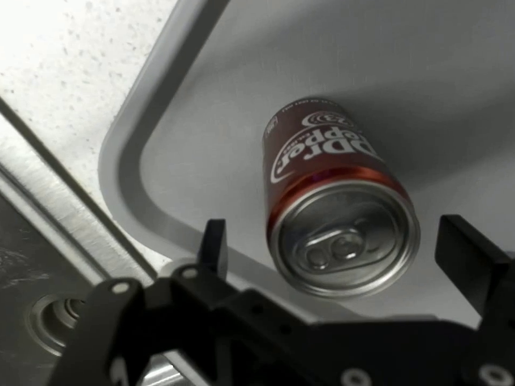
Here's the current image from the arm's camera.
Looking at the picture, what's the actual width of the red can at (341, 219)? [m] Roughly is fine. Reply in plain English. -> The physical width of the red can at (341, 219) comes out to 0.05 m.
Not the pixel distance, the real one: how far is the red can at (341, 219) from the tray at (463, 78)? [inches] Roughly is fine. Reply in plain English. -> Going straight from the red can at (341, 219) to the tray at (463, 78) covers 5 in.
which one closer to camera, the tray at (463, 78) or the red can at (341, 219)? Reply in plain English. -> The tray at (463, 78) and the red can at (341, 219) differ in depth, and the closer of them is the red can.
